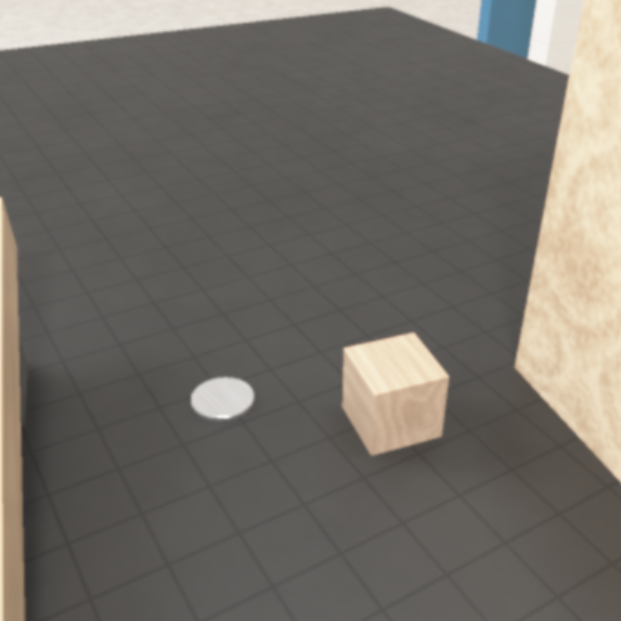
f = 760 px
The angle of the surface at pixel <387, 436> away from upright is 0°.
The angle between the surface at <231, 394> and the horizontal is 0°.
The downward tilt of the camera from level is 34°.
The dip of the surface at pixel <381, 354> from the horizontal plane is 0°.
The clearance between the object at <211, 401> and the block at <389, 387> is 3.5 cm.
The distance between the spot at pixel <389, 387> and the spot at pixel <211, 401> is 7.5 cm.
